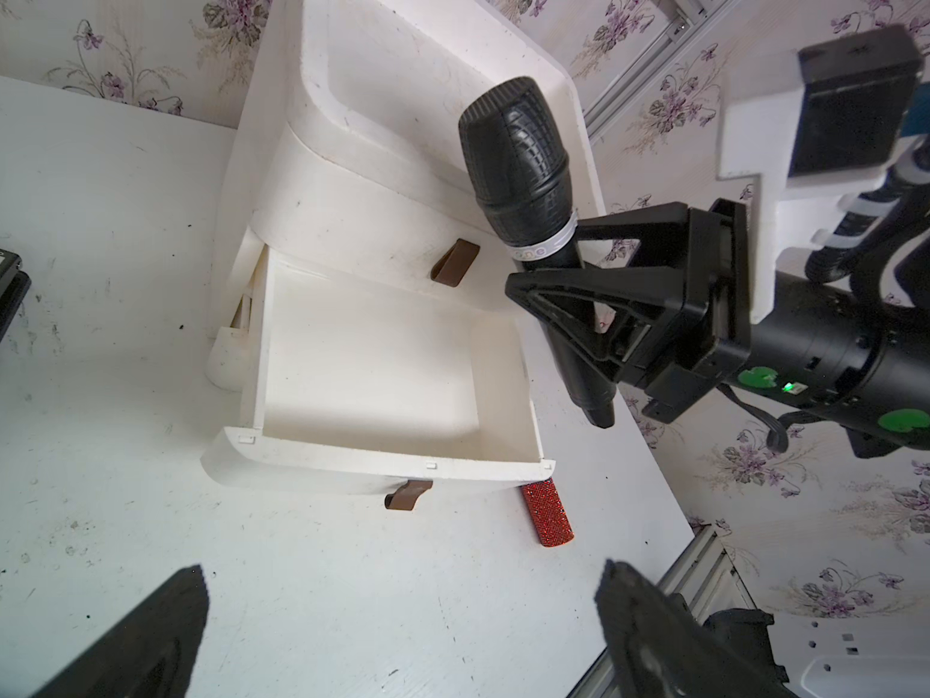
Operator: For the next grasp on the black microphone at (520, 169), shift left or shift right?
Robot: Right.
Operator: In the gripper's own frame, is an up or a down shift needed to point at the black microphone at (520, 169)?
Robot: Up.
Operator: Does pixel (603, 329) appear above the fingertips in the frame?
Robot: Yes.
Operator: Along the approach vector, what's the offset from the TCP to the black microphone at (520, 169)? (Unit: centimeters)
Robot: Approximately 13.6 centimeters.
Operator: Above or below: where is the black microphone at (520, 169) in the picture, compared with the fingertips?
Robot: Above.
